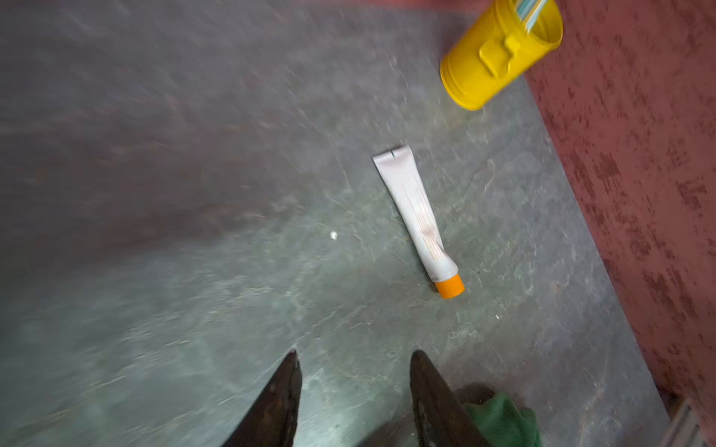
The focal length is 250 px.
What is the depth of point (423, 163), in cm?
33.4
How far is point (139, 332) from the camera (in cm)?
19.1
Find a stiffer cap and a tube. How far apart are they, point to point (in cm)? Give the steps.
Stiffer cap: at (449, 288), depth ≈ 27.4 cm
Tube: at (416, 216), depth ≈ 28.2 cm
Offset in the image plane ≈ 8.1 cm
Depth offset = 28.2 − 27.4 = 0.8 cm
Straight-line distance = √(offset in the image plane² + depth offset²) = √(8.1² + 0.8²) = 8.1 cm
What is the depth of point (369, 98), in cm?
32.5
